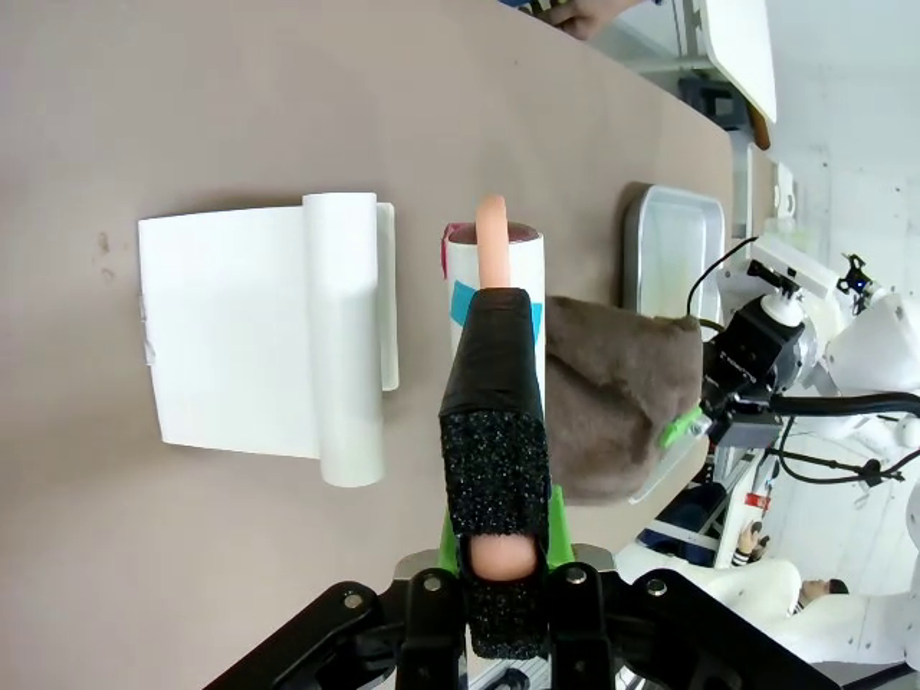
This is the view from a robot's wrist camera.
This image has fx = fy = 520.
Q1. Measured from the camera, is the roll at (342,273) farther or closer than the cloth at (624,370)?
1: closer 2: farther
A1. 1

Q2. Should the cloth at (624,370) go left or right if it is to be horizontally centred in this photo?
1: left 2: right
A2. 1

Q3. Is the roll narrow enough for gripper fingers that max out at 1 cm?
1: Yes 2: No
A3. 2

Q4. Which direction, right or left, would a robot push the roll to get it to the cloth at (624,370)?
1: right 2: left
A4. 1

